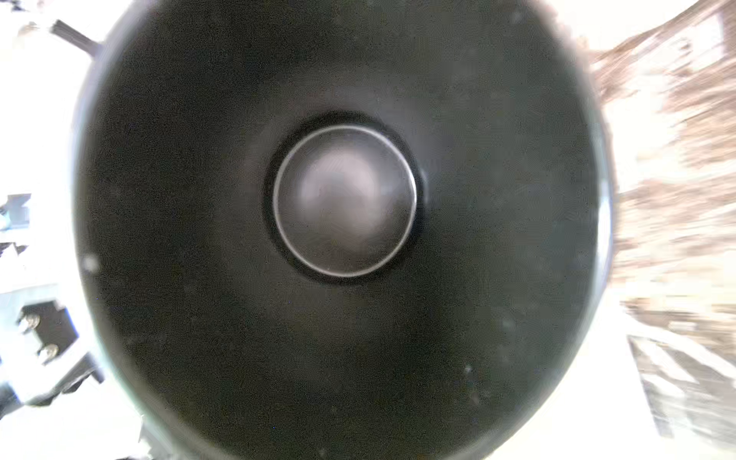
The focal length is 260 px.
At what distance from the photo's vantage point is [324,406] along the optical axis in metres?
0.068

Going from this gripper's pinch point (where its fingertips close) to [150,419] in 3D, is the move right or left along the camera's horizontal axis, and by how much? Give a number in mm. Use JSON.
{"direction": "left", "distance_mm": 40}

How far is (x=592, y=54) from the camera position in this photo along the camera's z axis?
239 mm

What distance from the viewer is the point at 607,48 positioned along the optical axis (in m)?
0.232

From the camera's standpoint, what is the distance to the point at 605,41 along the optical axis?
0.229 m

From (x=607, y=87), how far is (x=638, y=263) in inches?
5.71

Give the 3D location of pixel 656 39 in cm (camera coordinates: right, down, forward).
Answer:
(23.8, -14.6, 21.2)

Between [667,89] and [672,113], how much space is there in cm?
2.1

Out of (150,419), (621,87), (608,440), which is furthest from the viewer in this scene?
(621,87)

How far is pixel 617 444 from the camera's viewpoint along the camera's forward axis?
0.162 meters

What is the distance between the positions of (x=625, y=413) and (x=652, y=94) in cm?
22.2

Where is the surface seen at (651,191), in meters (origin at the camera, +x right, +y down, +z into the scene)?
(0.208, -0.025, 0.188)

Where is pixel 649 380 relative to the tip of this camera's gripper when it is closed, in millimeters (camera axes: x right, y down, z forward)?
(181, 41, 70)

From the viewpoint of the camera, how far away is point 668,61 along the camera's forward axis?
8.02 inches

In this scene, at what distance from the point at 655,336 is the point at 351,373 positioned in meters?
0.212

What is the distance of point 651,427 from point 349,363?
207mm

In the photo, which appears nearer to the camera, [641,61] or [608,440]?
[608,440]

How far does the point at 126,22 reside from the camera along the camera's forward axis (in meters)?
0.051

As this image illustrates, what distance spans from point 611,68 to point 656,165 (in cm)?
9.3

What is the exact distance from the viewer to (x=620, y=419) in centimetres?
16.4

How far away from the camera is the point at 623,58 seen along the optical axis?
0.222 metres

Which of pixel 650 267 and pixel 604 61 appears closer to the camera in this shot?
pixel 650 267

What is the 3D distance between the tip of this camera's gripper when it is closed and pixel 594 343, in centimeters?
18.5

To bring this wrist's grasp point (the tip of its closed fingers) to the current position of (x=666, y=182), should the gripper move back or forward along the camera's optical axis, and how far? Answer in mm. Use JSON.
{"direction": "forward", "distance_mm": 90}

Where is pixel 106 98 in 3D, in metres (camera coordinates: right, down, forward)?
(-0.053, -0.024, 0.052)

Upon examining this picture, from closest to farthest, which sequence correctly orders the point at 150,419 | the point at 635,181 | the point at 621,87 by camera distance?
the point at 150,419 < the point at 635,181 < the point at 621,87
